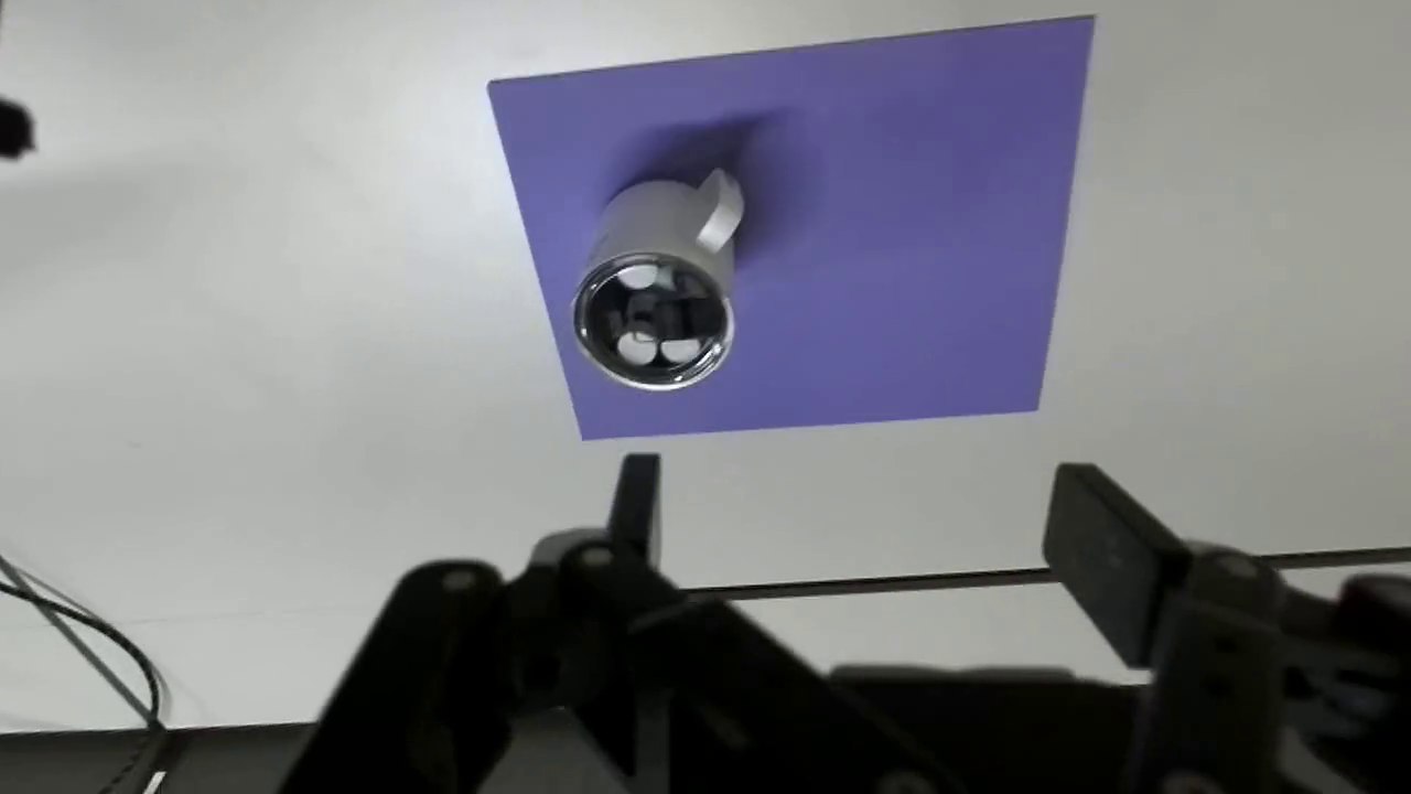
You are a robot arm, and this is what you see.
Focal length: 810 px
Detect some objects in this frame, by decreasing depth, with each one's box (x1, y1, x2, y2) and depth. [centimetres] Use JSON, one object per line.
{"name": "purple paper sheet", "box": [489, 18, 1094, 439], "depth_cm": 50.5}
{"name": "white mug", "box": [573, 169, 744, 390], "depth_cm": 42.9}

